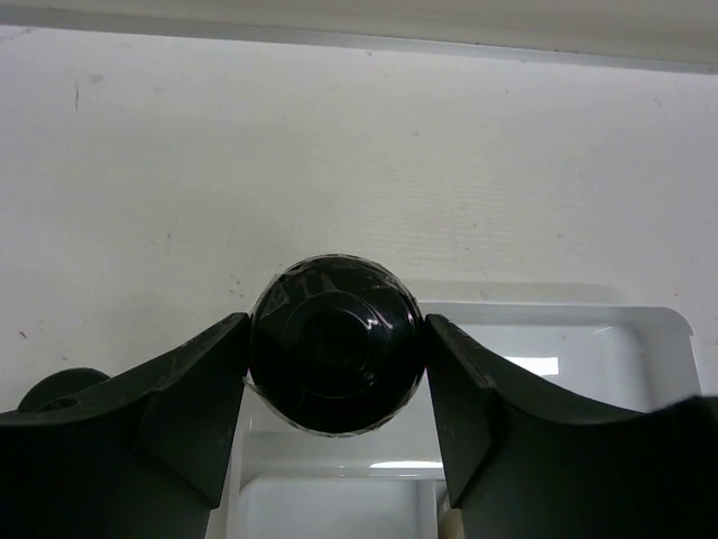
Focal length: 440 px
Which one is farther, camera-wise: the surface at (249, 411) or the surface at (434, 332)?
the surface at (249, 411)
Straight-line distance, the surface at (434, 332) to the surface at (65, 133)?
32.1 cm
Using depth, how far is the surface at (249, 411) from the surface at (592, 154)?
32.3 cm
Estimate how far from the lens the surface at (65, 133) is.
31.5 cm
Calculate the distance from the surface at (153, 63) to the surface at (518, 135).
29.5 cm
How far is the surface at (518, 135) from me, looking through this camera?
34.7 cm
